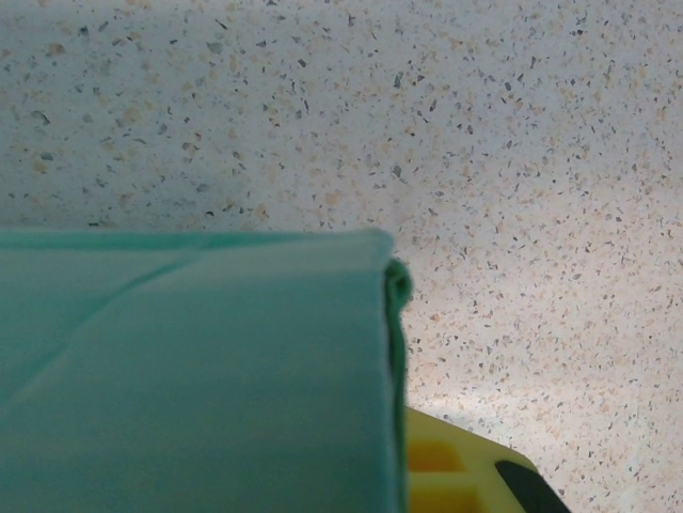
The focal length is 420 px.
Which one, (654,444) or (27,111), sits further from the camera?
(654,444)

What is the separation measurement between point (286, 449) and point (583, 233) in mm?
167

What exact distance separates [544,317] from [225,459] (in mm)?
158

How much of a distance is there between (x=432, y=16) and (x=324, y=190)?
0.075 m

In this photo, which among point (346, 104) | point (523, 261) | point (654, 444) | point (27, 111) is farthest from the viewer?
point (654, 444)

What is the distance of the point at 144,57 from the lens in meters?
0.122

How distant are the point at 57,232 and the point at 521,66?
0.174 m

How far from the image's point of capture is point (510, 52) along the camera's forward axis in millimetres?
162

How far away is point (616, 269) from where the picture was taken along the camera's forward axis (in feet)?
0.630

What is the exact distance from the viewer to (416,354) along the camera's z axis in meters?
0.162

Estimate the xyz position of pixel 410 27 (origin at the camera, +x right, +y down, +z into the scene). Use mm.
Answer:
(24, -83, 148)

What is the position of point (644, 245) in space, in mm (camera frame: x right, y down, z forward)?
(143, -7, 196)

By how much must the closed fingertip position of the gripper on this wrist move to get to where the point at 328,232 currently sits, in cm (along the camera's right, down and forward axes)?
(-0.7, -4.4, 5.2)

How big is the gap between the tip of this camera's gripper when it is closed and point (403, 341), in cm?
6.8

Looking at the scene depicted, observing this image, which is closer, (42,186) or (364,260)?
(42,186)

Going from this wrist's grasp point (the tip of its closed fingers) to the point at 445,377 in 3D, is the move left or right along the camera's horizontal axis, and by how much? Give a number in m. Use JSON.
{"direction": "right", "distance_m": 0.040}

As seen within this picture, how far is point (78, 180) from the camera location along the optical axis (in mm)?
120

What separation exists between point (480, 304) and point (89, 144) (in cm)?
14.8

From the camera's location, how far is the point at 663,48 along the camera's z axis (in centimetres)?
18.8

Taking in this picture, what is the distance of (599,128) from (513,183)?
51mm

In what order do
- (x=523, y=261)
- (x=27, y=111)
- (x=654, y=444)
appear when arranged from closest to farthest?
(x=27, y=111), (x=523, y=261), (x=654, y=444)

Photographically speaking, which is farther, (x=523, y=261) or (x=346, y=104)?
(x=523, y=261)

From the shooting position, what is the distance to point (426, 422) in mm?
76

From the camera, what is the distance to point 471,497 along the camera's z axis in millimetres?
57

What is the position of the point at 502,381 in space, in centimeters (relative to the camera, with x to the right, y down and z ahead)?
(6.8, 5.1, 17.7)

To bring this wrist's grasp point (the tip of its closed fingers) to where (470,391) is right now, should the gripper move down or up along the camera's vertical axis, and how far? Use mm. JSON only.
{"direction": "down", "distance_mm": 20}

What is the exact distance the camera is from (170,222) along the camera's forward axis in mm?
129
